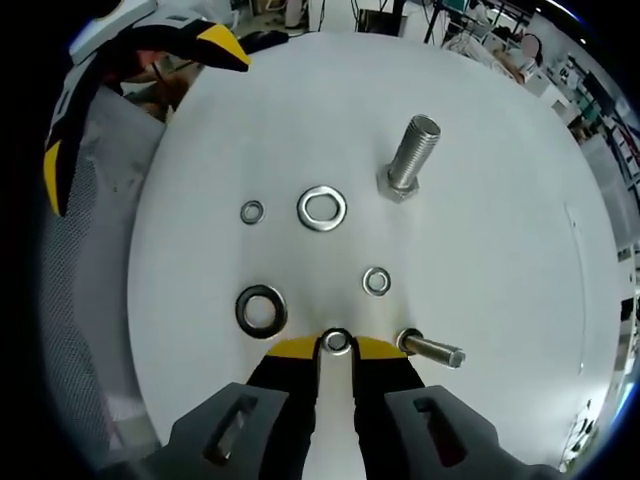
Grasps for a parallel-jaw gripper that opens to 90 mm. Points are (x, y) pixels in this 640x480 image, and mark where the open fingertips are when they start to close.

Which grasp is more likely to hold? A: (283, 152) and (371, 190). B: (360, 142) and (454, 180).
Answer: B

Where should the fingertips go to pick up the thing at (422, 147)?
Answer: [[395, 128], [428, 194]]

